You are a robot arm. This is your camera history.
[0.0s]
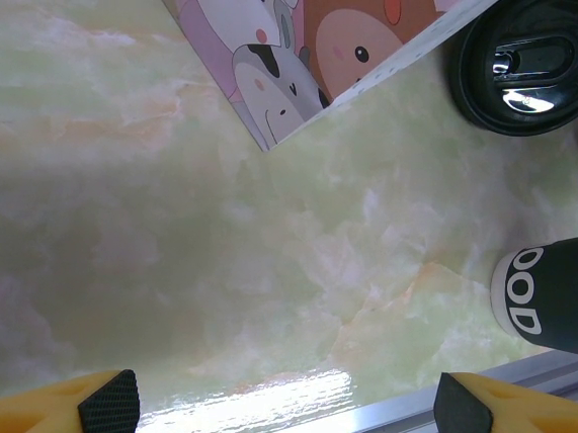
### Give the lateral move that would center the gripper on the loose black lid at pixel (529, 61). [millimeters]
138 millimetres to the right.

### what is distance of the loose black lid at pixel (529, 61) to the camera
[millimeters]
Around 226 millimetres.

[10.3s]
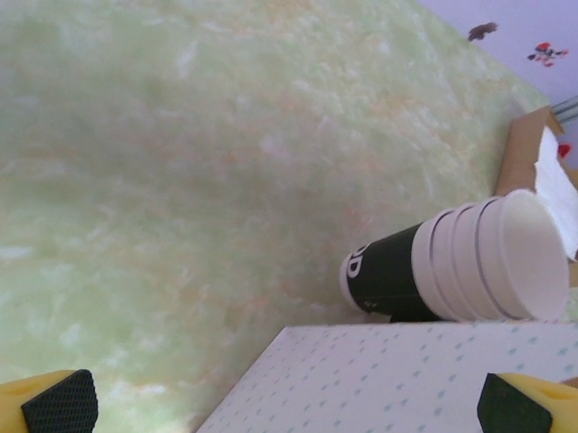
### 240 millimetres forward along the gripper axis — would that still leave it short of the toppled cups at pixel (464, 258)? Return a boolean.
False

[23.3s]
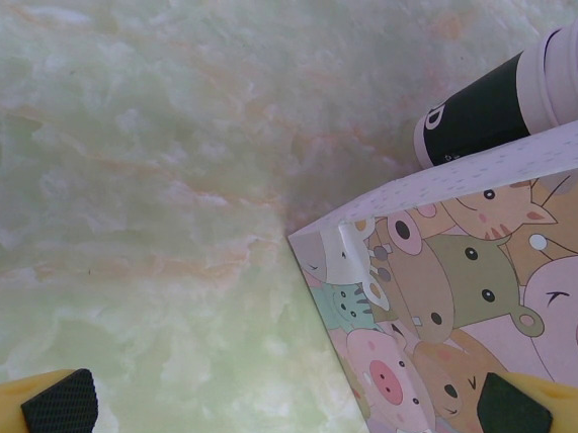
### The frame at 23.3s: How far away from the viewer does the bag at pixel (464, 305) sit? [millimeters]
Around 166 millimetres.

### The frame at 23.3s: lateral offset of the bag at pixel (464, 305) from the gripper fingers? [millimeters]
74 millimetres to the right.

